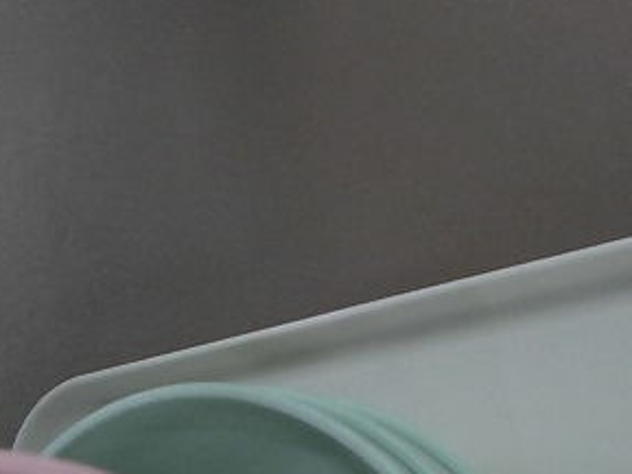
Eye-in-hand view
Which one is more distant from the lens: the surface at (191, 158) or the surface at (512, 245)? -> surface at (191, 158)
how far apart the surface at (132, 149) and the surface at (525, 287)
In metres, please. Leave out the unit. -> 0.148
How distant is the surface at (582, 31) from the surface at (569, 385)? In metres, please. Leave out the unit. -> 0.096
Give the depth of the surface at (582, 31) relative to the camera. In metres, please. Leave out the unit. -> 0.276
